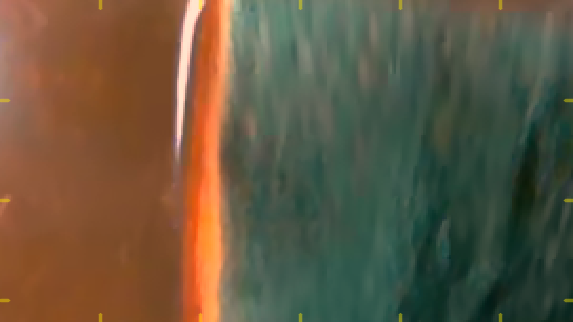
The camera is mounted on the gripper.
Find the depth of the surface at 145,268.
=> 0.089m
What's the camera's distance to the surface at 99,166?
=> 0.086m
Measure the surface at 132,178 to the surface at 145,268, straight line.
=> 0.013m
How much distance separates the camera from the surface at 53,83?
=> 0.084m
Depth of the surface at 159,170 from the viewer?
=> 0.088m
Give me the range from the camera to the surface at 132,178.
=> 0.087m
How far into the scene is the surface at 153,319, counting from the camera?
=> 0.090m
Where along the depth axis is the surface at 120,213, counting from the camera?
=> 0.087m
